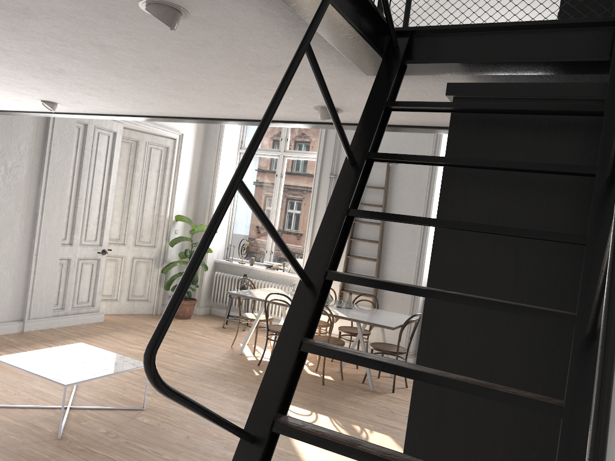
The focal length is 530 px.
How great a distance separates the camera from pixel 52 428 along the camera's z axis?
3.96 metres

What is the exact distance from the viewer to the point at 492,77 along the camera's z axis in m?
2.20

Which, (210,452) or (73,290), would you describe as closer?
(210,452)

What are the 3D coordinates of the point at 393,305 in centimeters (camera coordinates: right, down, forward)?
(120, 98, 747)

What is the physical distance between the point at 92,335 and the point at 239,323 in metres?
1.85

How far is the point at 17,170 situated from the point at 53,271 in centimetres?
135

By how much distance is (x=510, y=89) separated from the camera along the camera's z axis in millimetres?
1935

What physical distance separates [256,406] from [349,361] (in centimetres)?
30

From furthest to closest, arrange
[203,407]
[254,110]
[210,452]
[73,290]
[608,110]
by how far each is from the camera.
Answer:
1. [73,290]
2. [210,452]
3. [254,110]
4. [608,110]
5. [203,407]

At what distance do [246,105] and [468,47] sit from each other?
1.71m

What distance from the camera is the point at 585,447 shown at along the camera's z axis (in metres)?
1.23

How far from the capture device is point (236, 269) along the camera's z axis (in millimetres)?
8996

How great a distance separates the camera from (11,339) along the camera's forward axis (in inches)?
239

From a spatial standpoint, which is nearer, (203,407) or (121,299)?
(203,407)

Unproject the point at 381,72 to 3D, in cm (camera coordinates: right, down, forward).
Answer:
(29, -64, 209)

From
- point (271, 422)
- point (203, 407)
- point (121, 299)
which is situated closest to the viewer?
point (203, 407)

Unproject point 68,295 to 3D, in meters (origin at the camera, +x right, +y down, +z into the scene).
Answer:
(-3.16, 0.79, 7.02)

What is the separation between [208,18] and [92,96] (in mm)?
2236

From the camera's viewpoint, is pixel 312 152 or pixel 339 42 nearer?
pixel 339 42

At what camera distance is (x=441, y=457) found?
2015 millimetres

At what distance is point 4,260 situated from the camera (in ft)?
20.2

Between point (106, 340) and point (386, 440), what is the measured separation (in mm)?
3783

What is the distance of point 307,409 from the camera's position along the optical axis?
5088 mm
